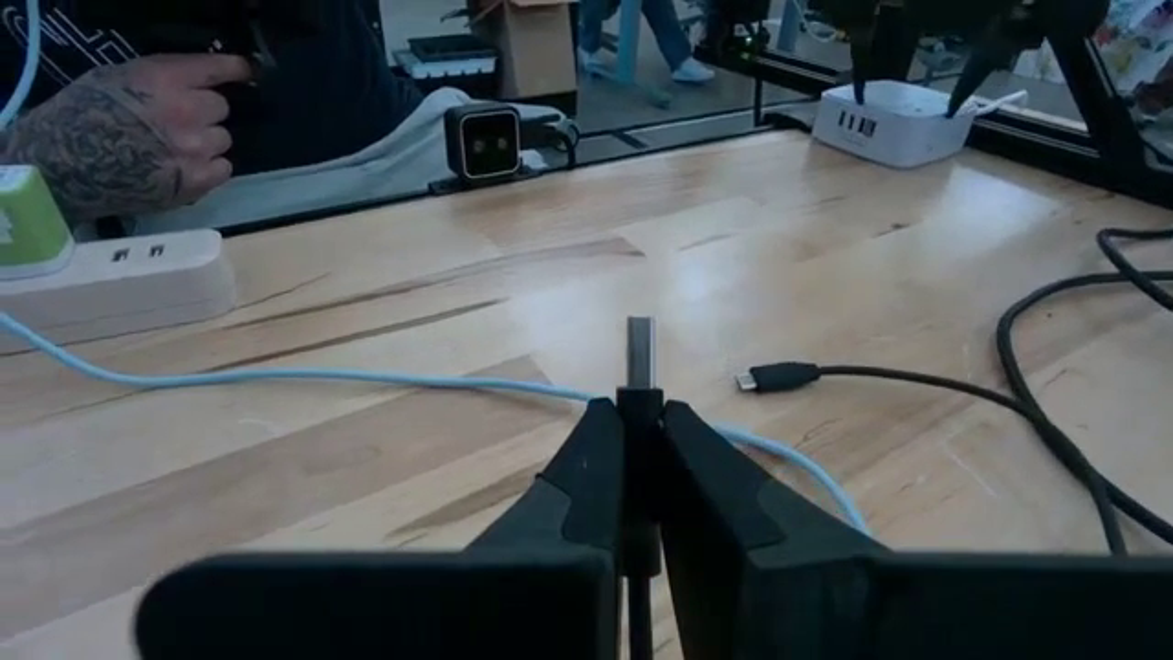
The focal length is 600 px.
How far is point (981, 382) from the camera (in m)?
0.272
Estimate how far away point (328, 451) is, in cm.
22.1
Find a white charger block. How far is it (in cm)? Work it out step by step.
Position in the image: (898, 131)
Edges: (822, 102), (963, 142)
Size in pixels = √((963 - 822)² + (142 - 102)²) = 147 px
Actual size ≈ 12.4 cm
Depth = focal length × actual size / size in pixels = 600 × 12.4 / 147 = 50.6 cm
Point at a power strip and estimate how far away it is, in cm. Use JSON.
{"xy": [143, 283], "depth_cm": 26.8}
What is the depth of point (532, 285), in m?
0.325
